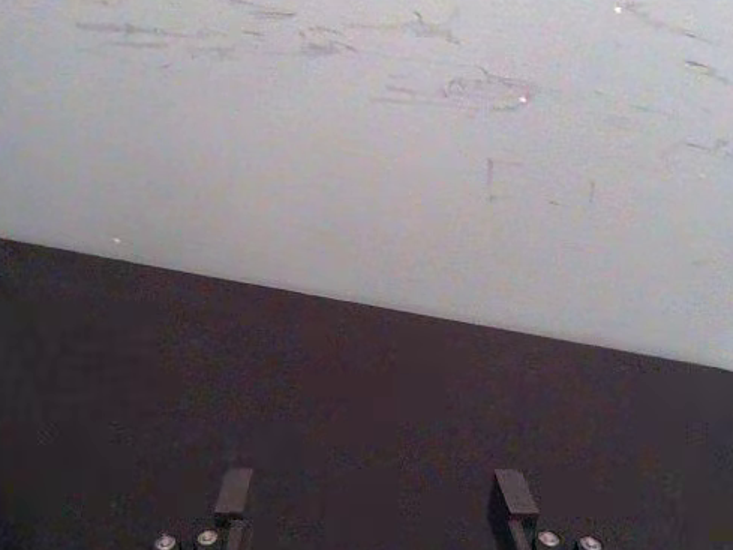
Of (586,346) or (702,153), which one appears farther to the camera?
(586,346)

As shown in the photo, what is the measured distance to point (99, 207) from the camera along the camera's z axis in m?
0.417

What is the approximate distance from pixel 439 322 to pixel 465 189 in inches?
3.57

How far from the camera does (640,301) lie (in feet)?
1.310

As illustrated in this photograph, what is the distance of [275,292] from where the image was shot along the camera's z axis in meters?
0.410

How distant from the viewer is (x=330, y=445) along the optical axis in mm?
300

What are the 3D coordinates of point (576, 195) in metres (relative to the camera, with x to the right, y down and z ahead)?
(0.129, -0.048, 0.369)

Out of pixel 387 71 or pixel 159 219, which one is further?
pixel 159 219

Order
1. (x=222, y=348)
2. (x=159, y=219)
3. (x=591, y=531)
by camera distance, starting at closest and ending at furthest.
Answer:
(x=591, y=531)
(x=222, y=348)
(x=159, y=219)

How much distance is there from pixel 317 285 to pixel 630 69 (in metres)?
0.235

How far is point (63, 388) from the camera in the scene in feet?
1.005

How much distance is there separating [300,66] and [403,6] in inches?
2.68

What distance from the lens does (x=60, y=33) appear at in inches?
14.25

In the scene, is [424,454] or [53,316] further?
[53,316]

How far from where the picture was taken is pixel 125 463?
27.2cm

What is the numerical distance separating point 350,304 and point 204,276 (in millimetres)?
106

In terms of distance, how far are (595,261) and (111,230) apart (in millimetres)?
337

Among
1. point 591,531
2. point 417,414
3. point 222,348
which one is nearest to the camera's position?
point 591,531

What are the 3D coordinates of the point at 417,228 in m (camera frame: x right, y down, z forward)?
(0.033, -0.030, 0.393)

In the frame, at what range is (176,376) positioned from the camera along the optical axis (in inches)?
12.83

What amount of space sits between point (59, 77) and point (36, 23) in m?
0.032

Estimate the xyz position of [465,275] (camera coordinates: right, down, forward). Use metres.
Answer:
(0.067, 0.000, 0.405)

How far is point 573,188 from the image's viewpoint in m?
0.367
